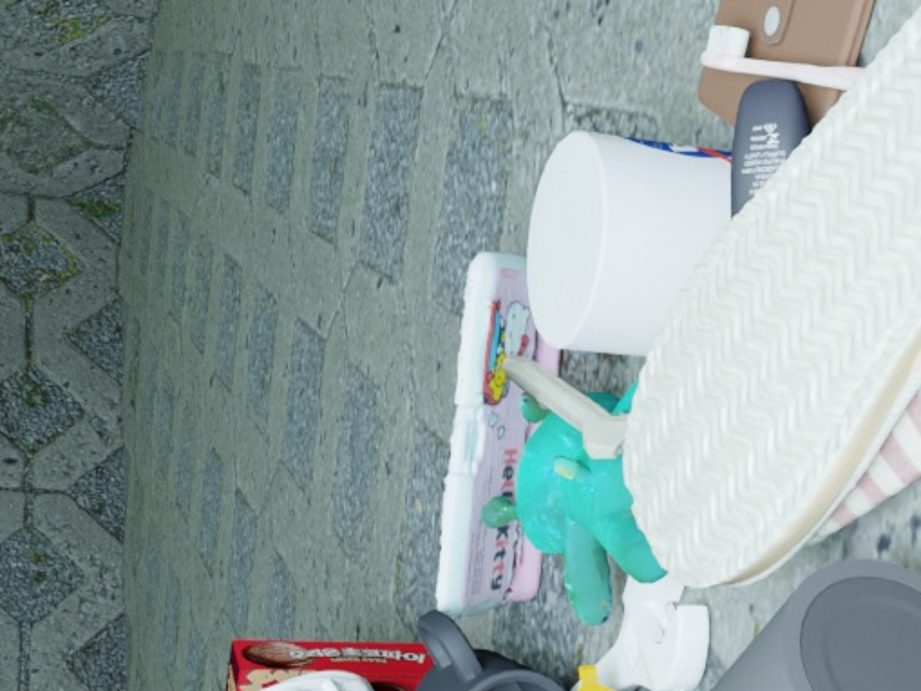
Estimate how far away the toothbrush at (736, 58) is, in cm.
64.4
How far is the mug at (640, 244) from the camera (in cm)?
72.9
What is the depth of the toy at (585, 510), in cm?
79.8
